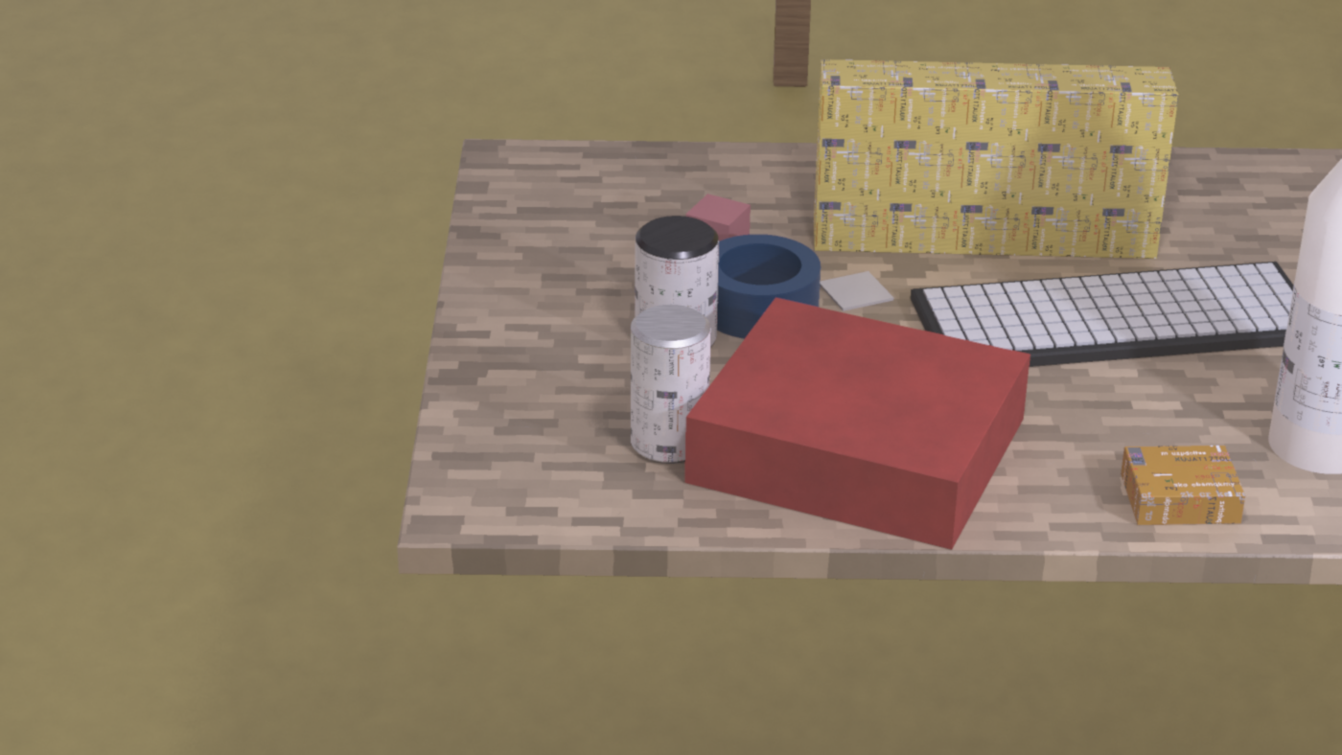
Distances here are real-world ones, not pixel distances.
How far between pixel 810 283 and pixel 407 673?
2.964 ft

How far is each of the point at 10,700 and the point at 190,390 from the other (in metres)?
0.663

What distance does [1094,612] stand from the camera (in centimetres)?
304.8

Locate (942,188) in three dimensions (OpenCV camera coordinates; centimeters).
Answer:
(25.8, -17.9, 237.8)

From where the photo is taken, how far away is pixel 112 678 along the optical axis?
292.5 cm

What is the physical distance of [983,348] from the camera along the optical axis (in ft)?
7.046

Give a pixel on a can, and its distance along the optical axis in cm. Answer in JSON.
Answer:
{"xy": [666, 377], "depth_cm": 206.5}

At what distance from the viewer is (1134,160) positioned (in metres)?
2.356

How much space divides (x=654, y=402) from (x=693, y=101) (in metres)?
2.172

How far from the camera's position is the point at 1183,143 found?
408.7 cm

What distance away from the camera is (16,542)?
10.318 feet

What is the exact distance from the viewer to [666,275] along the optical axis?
7.233 ft

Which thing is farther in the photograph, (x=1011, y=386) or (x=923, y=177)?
(x=923, y=177)

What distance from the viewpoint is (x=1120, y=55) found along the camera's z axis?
4.363 m

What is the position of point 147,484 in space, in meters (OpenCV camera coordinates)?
(-0.679, 0.139, 3.254)

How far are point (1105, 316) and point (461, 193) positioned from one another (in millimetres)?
658

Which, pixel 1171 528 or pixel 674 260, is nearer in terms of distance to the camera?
pixel 1171 528
